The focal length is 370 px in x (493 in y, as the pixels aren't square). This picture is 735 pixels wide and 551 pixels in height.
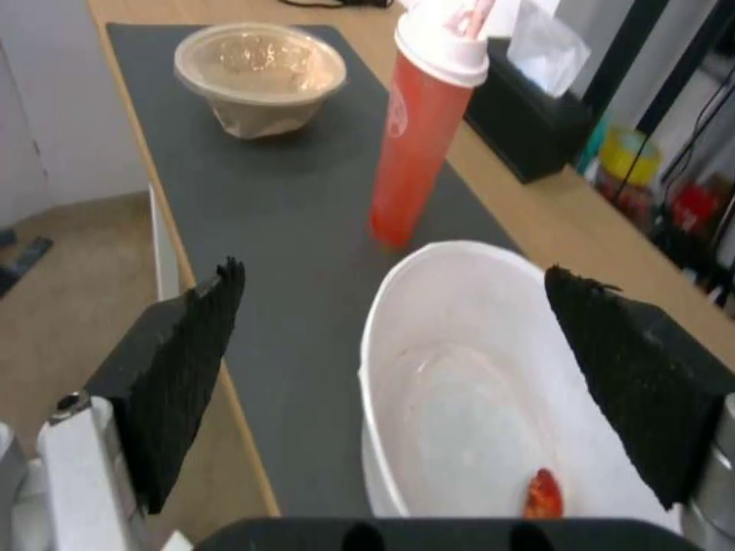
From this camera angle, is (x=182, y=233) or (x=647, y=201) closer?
(x=182, y=233)

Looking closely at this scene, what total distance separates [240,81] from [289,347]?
302 mm

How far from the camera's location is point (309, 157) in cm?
50.8

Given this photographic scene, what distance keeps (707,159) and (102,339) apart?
115.59 inches

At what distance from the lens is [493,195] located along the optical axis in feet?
1.872

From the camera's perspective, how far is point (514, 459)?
341 mm

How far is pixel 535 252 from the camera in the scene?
519 mm

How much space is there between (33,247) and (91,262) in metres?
0.178

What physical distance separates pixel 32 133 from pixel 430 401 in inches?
55.04

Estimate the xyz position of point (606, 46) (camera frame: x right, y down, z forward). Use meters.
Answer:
(0.525, -0.376, 0.810)

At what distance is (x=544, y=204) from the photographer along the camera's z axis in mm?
593

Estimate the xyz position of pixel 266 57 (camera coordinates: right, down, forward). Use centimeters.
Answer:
(-14.3, -22.8, 52.2)

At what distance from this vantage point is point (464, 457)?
1.087ft

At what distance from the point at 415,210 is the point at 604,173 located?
2.177ft

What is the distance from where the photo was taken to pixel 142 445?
0.246 feet

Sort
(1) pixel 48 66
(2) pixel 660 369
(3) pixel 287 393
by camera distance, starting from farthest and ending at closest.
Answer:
(1) pixel 48 66
(3) pixel 287 393
(2) pixel 660 369

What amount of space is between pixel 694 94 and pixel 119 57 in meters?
1.690

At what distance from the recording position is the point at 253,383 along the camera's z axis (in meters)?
0.322

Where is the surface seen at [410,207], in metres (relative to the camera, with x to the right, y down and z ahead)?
(0.048, -0.055, 0.413)

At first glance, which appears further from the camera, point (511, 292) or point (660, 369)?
point (511, 292)

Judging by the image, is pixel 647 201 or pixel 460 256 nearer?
pixel 460 256

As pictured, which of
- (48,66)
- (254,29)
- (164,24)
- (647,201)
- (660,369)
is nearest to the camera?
(660,369)

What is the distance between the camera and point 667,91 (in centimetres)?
107.1
